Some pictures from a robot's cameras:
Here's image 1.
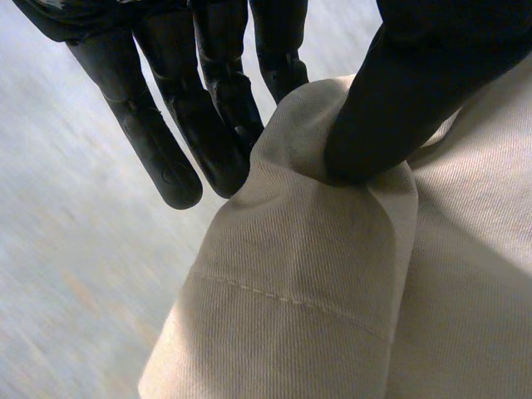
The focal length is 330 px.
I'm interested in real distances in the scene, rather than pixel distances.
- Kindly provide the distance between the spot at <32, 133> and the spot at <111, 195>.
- 21.9 centimetres
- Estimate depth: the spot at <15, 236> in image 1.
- 64.0 centimetres
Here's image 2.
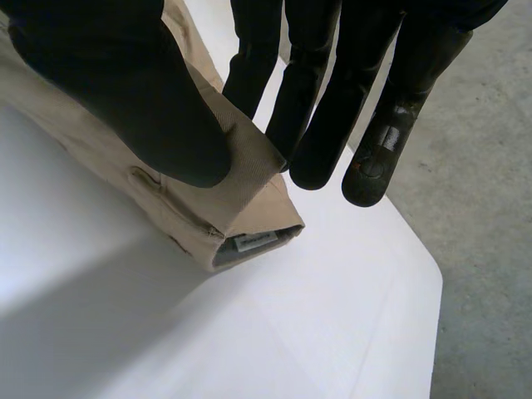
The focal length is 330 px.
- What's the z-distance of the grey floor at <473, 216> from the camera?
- 70.7 centimetres
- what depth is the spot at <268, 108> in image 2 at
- 62.7 centimetres
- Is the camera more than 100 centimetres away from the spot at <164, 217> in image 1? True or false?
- false
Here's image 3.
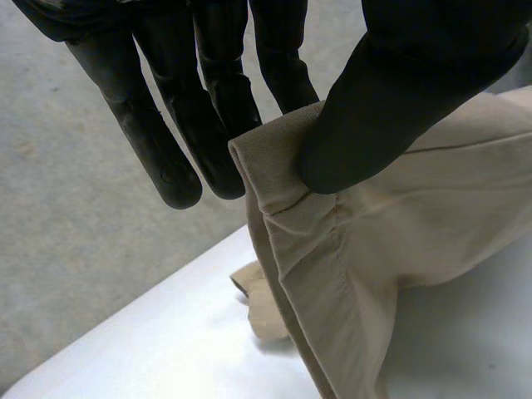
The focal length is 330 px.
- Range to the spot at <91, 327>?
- 74.9 centimetres
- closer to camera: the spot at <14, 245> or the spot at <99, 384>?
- the spot at <99, 384>
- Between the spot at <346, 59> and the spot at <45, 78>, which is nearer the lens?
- the spot at <45, 78>
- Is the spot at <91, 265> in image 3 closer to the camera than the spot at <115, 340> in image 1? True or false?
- false
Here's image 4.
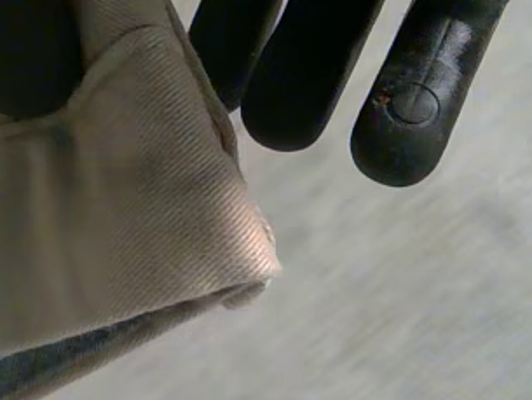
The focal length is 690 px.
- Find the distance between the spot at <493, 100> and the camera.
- 70.0 centimetres
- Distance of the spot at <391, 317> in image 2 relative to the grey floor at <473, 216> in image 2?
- 35.6 centimetres
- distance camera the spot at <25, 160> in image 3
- 67.6 centimetres
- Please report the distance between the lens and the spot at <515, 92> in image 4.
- 69.9 centimetres
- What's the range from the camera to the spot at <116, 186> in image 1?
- 70.0 centimetres
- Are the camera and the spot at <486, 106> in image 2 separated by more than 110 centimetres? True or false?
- false
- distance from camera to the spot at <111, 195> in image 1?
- 69.2 centimetres
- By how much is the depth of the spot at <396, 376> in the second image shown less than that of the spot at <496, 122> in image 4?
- 25.0 centimetres
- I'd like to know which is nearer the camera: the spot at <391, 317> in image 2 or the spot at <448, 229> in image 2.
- the spot at <391, 317> in image 2
